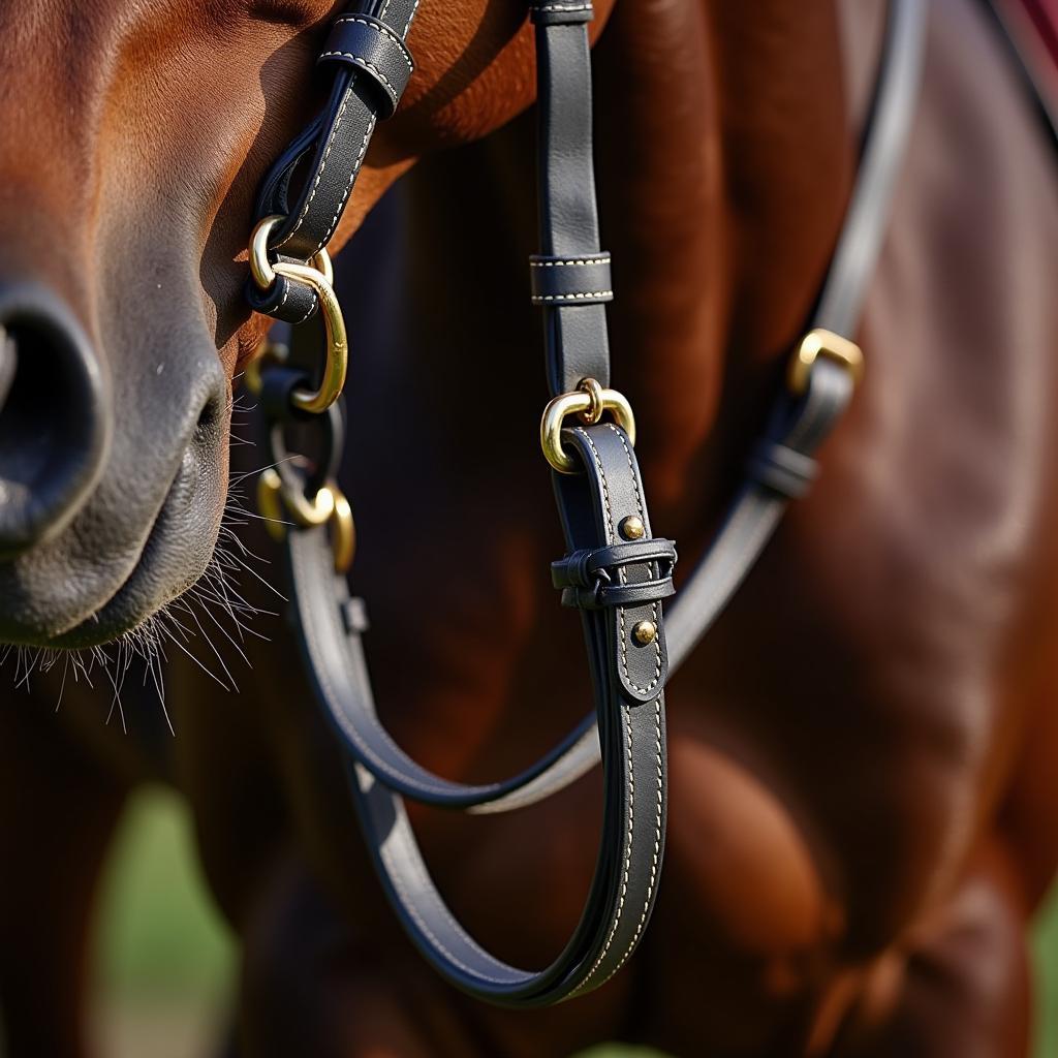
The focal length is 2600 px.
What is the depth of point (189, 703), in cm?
102.2
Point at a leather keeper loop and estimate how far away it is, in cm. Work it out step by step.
Pixel: (610, 561)
Opposite edges: (552, 574), (675, 545)
Apparent size = sqrt((675 - 552)^2 + (574 - 545)^2) = 126 px
True size ≈ 3.7 cm
Distance = focal length * true size / apparent size = 2600 * 3.7 / 126 = 76.3 cm
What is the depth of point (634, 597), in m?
0.75
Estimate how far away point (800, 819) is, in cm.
92.9
